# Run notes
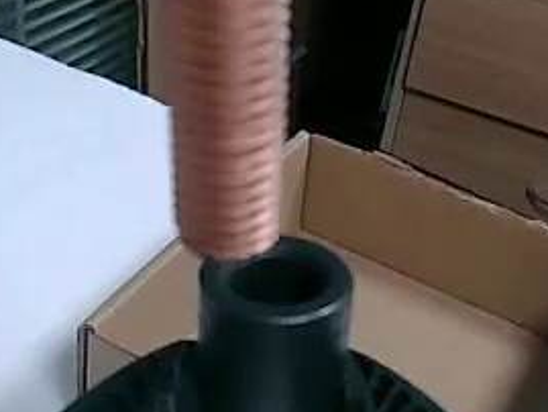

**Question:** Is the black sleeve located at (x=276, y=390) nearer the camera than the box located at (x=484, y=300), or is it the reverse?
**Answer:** black sleeve

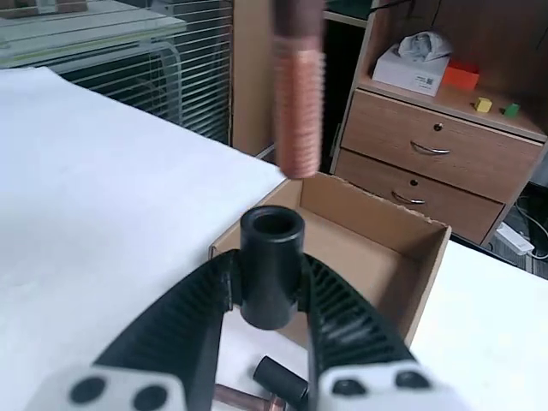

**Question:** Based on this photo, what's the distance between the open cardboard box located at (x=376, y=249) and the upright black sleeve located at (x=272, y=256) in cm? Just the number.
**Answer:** 28.8

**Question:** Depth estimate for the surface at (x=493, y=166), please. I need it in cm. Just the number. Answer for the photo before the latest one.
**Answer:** 129.6

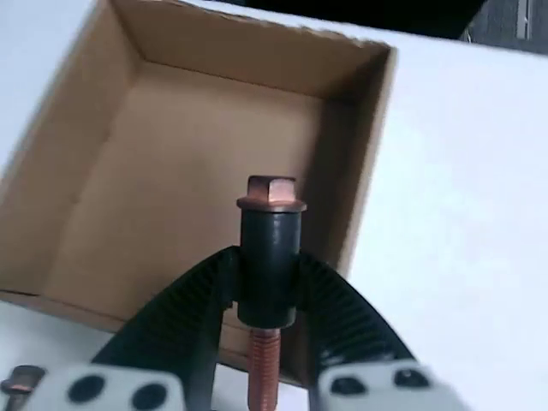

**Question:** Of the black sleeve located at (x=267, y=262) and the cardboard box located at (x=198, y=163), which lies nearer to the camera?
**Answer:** black sleeve

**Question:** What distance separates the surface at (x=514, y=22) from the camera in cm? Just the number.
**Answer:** 111.7

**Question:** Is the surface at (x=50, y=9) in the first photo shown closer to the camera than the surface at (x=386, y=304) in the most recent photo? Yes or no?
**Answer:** No.

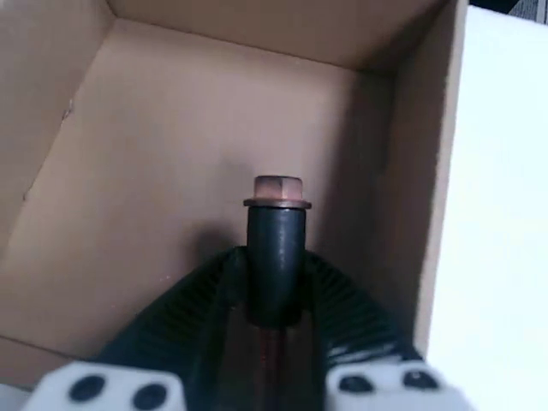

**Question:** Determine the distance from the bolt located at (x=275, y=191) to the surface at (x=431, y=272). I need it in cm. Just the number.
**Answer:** 5.4

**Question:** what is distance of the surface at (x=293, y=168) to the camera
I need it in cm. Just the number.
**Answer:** 17.7

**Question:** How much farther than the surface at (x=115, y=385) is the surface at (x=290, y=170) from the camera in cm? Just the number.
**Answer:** 10.4

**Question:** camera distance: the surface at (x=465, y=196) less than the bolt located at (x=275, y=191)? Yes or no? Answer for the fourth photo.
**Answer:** No.

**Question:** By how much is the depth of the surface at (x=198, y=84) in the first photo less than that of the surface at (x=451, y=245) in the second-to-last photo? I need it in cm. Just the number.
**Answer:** 12.5

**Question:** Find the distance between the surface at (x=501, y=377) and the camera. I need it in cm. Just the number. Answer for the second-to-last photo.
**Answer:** 18.0

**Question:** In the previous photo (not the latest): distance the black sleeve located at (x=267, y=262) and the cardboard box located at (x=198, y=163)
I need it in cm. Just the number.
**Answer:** 11.3

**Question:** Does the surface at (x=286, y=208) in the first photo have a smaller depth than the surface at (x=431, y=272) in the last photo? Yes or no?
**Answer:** No.

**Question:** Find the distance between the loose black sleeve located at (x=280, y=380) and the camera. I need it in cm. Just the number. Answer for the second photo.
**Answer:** 24.8

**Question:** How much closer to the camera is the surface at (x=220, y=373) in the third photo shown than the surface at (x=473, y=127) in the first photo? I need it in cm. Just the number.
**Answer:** 109.6

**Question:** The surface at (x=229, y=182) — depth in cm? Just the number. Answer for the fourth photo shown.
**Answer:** 17.2

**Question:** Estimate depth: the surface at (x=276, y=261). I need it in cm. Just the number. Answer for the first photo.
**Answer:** 12.6

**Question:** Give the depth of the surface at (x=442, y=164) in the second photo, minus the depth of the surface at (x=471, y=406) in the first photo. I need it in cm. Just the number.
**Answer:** 80.5

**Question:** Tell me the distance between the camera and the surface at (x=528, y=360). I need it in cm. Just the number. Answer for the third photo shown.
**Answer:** 18.2

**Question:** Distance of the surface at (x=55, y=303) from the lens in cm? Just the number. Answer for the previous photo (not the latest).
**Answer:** 19.3

